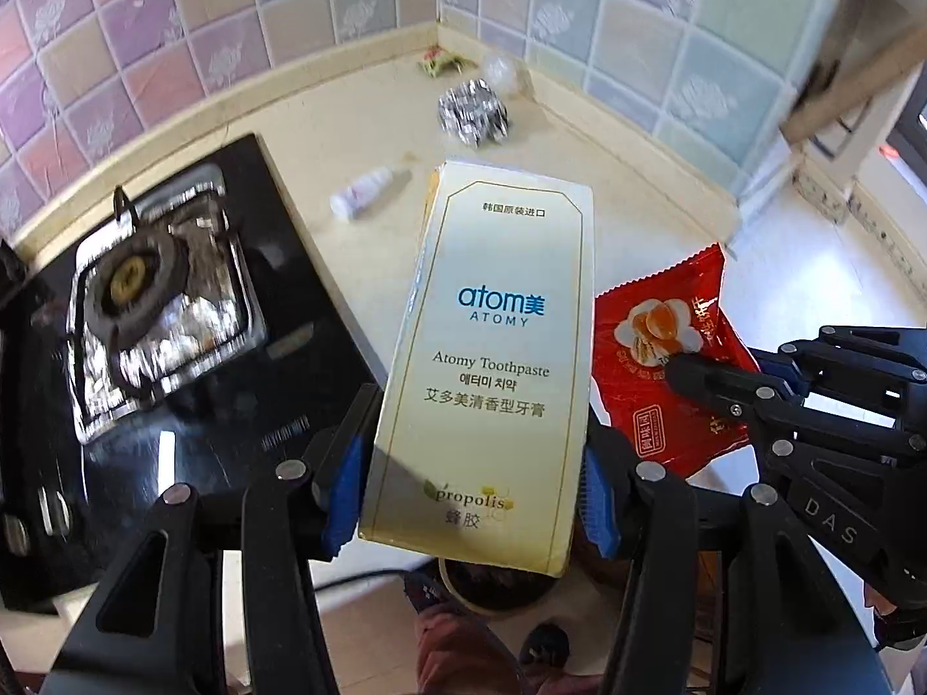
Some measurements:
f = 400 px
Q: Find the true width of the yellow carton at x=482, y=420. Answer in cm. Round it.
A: 5 centimetres.
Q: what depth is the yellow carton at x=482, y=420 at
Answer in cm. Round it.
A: 9 centimetres.
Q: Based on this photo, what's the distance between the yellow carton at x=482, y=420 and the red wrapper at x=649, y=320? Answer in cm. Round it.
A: 9 centimetres.
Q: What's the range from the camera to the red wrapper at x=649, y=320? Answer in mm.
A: 147 millimetres.
